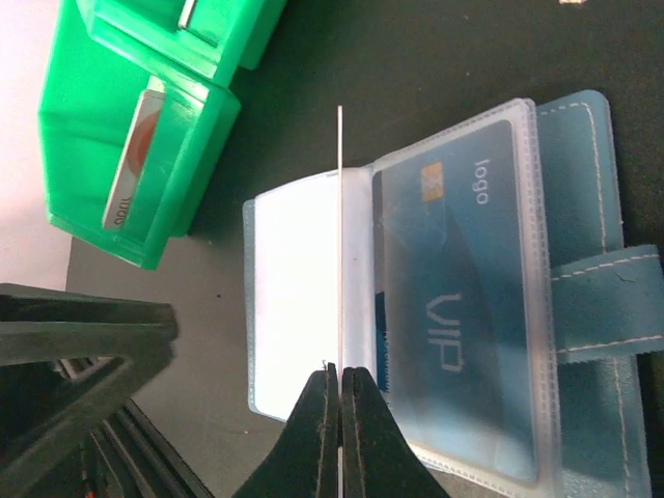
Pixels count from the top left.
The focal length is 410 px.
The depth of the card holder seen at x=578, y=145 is 107mm.
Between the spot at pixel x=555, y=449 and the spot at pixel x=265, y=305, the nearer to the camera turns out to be the spot at pixel x=555, y=449.
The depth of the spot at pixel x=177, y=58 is 205mm.
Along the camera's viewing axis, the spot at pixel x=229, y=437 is 218mm out.
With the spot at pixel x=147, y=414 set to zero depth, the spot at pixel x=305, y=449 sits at -231mm.
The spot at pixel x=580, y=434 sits 100mm from the camera.
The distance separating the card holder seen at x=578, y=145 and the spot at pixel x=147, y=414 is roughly 304mm.
